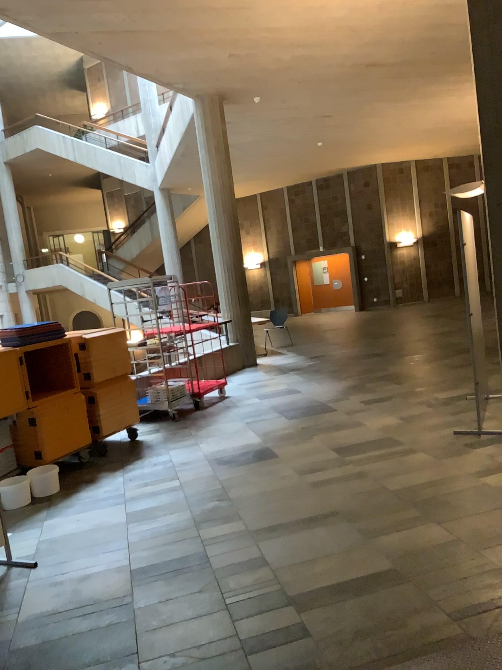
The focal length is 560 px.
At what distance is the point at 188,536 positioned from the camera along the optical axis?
3582 millimetres

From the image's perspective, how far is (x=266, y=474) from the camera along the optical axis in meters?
4.48

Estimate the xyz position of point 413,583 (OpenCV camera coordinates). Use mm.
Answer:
(793, 1233, 2752)

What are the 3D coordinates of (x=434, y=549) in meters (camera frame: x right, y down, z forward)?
(0.99, 1.17, 3.03)

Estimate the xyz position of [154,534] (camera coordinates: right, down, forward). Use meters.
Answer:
(-0.65, 1.32, 3.69)

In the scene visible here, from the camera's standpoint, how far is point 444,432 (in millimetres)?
4859

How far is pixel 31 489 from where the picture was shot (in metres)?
4.49

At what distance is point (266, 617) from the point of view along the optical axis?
2660mm

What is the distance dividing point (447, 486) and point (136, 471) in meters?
2.62

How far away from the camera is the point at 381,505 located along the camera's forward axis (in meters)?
3.67

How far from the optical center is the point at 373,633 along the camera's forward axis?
2.44 metres

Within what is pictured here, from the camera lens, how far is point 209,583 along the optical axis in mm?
3006

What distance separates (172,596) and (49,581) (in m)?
0.83

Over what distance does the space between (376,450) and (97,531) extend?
2304mm

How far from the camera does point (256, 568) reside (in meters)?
3.10
